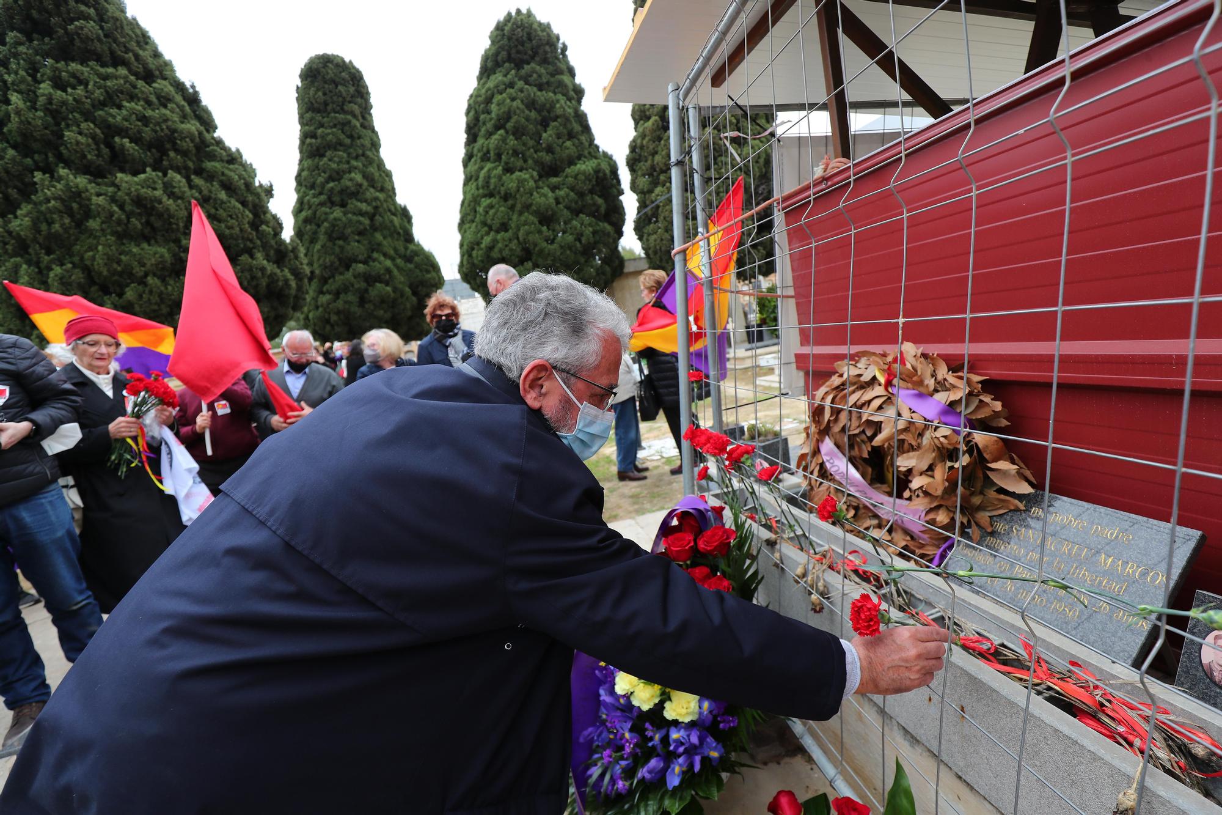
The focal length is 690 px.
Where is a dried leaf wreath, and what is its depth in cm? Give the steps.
Pixel: (913, 448)
Endpoints: (817, 392), (1020, 507)
Apparent size = sqrt((1020 - 817)^2 + (507 - 392)^2) = 233 px
Physical size: about 55.0 cm
Distance from the camera = focal length * physical size / apparent size = 690 * 55.0 / 233 = 162.9 cm
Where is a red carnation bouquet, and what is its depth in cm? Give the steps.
Pixel: (139, 409)
Endpoints: (121, 477), (155, 371)
Apparent size = sqrt((155 - 121)^2 + (477 - 371)^2) = 111 px
Physical size: about 40.5 cm
Distance from the camera = focal length * physical size / apparent size = 690 * 40.5 / 111 = 251.8 cm
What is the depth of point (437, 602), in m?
1.01
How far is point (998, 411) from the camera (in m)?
1.60
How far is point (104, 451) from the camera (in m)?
2.33
